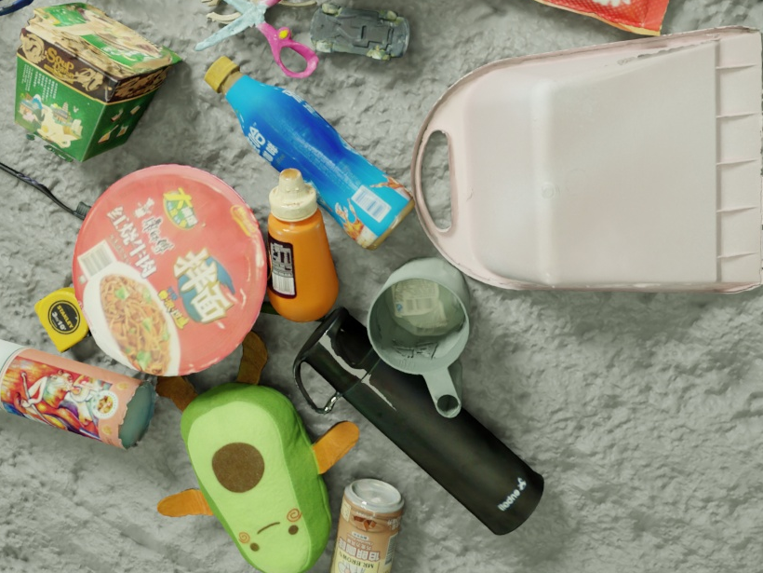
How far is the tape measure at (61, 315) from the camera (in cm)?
86.9
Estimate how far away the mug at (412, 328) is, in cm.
75.0
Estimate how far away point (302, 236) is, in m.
0.724
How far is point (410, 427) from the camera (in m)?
0.738
